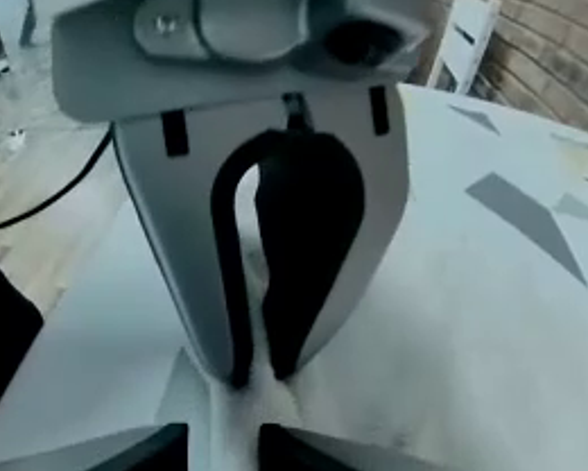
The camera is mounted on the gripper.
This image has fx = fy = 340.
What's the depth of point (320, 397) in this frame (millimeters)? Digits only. 141
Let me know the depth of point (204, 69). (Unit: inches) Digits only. 3.9
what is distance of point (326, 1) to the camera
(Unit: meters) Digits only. 0.085
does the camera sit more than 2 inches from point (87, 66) Yes.
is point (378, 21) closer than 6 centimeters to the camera No.
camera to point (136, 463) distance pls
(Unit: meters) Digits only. 0.059
